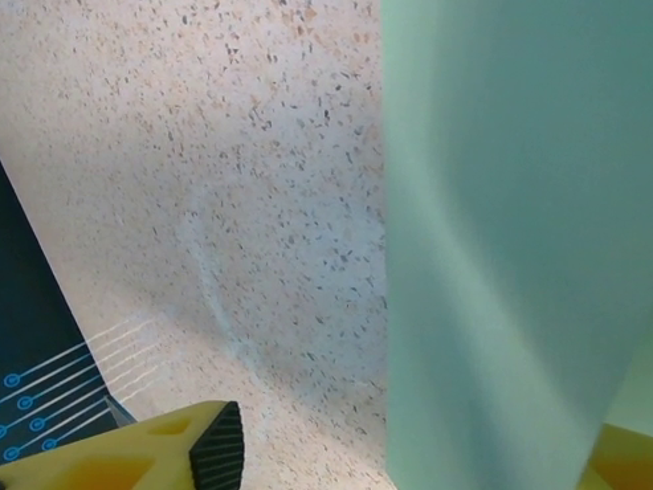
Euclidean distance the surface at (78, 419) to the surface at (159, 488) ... 31.2 in.
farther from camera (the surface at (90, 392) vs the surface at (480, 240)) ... The surface at (90, 392).
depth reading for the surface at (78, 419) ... 29.6 in.
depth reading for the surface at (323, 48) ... 5.7 in.
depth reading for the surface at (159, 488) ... 2.5 in.
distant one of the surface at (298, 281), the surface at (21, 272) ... The surface at (21, 272).
